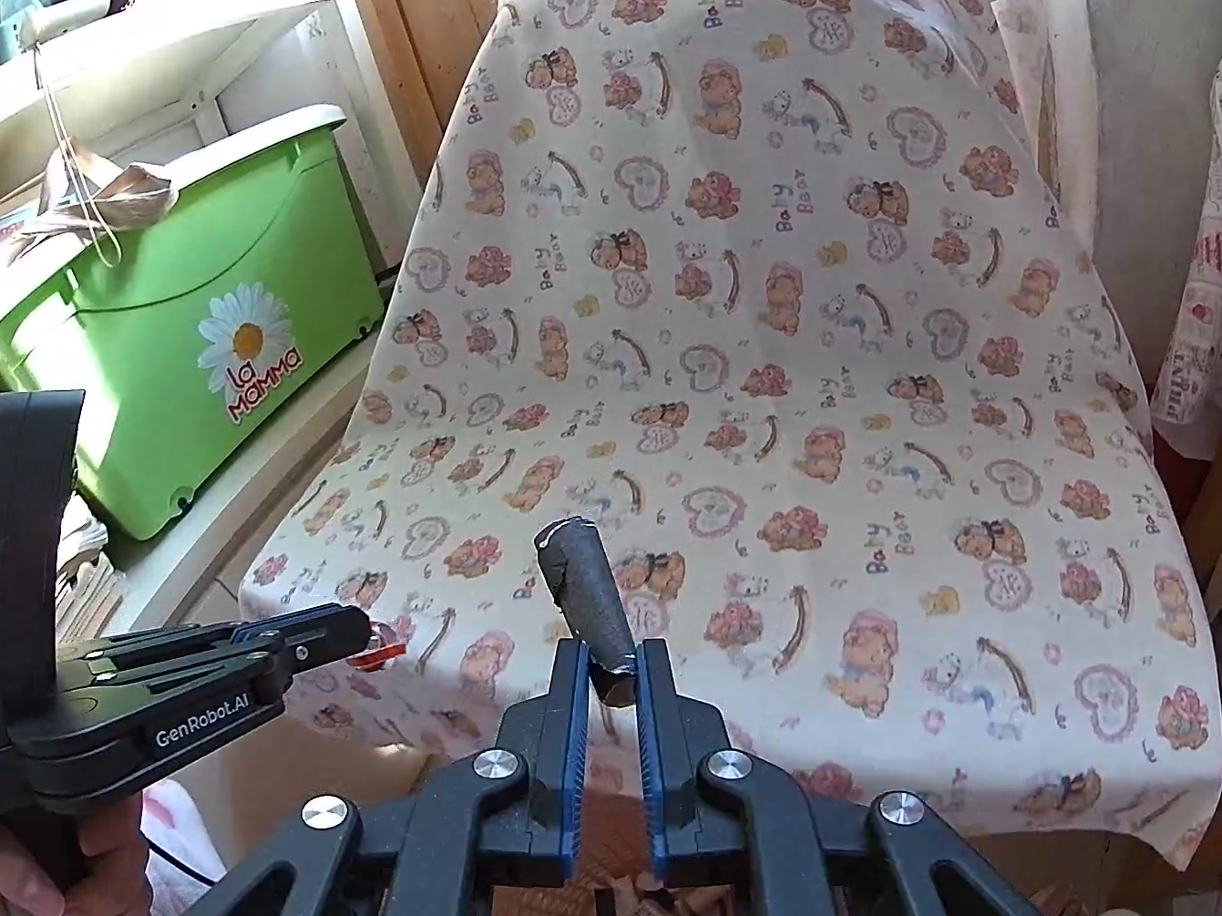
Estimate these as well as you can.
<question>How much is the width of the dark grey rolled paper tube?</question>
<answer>Approximately 0.015 metres</answer>
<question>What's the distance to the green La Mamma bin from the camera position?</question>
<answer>Approximately 0.389 metres</answer>
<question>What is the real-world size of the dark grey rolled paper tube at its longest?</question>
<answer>Approximately 0.047 metres</answer>
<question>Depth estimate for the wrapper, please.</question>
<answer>Approximately 0.218 metres</answer>
